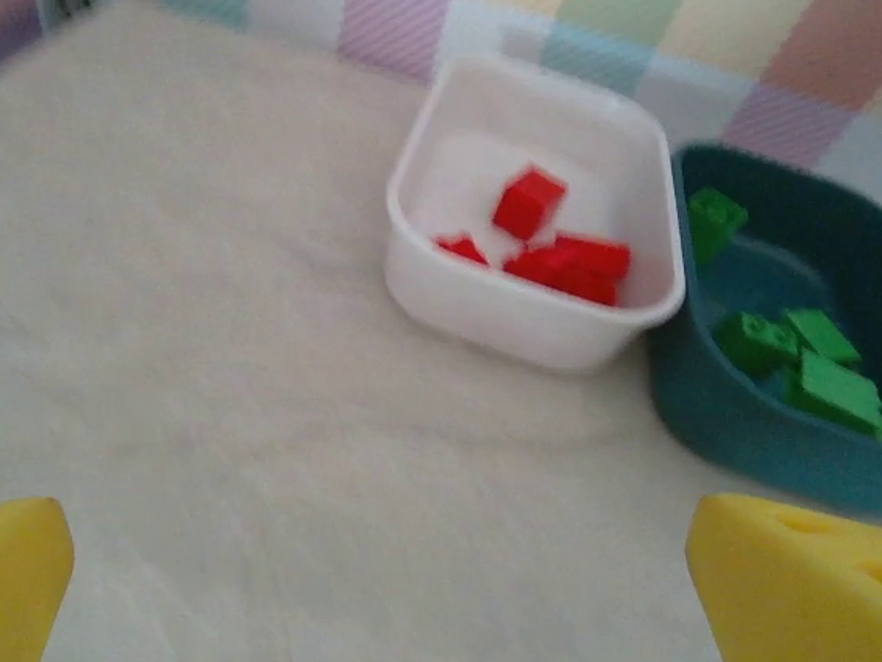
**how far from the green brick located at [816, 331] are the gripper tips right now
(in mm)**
Approx. 409 mm

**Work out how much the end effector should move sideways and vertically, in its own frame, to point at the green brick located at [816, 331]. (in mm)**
283 mm to the right / 117 mm down

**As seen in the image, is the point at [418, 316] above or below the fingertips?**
Above

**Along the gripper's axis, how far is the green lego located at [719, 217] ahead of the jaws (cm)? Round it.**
Approx. 33 cm

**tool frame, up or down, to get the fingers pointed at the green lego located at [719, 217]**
Down

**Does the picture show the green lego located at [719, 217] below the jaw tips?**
No

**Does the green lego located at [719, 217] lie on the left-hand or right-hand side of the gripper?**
Right

